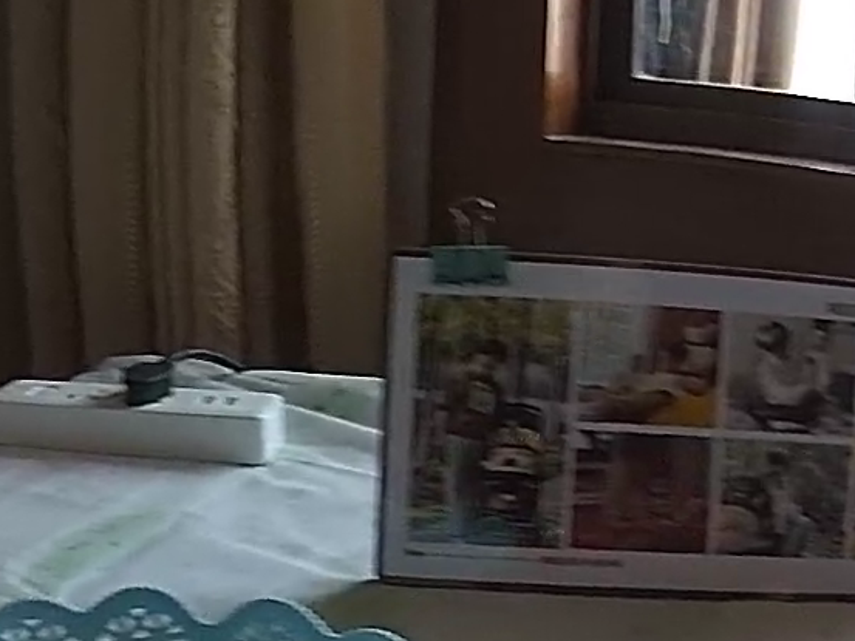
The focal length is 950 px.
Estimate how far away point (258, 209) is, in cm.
81.1
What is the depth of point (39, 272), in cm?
84.5
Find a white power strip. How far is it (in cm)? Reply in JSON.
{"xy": [212, 425], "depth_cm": 52.6}
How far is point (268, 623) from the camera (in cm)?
28.3
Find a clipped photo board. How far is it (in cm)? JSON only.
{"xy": [589, 425], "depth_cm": 40.6}
